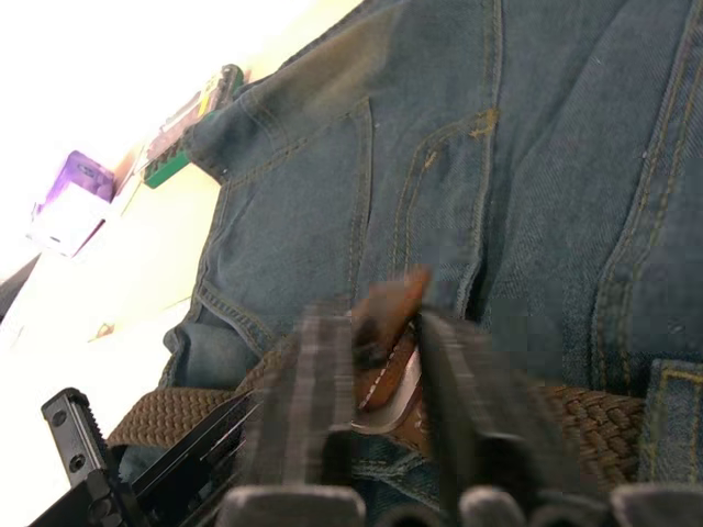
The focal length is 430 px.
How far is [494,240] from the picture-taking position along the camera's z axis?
17.0cm

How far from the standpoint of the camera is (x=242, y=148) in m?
0.352

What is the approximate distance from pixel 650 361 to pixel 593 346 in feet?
0.050

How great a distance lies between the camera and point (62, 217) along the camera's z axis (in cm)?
53.5

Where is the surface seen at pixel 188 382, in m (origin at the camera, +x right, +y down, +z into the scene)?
(-0.095, 0.067, 0.243)

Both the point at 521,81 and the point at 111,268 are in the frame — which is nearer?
the point at 521,81

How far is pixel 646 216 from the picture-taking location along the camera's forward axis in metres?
0.139

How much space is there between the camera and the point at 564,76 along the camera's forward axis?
18.5 cm

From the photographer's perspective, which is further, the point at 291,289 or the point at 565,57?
the point at 291,289

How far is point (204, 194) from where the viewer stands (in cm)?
39.5

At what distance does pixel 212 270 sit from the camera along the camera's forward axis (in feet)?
0.968

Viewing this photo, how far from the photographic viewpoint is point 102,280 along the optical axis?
448mm

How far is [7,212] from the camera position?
1.017m

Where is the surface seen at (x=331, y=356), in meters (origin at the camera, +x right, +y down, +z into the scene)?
(-0.004, 0.015, 0.072)

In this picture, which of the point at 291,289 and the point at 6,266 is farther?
the point at 6,266

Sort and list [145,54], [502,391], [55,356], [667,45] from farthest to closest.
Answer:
[145,54] > [55,356] > [667,45] > [502,391]

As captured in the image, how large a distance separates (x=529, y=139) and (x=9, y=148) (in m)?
1.085

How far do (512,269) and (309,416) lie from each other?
0.121 metres

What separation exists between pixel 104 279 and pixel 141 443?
0.319 m

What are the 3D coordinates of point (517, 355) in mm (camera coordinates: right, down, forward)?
(54, 30, 142)

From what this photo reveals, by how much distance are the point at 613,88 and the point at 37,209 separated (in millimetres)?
626

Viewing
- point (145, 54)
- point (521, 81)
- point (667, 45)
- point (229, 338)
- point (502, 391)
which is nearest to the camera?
point (502, 391)

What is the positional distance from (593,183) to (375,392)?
116 mm
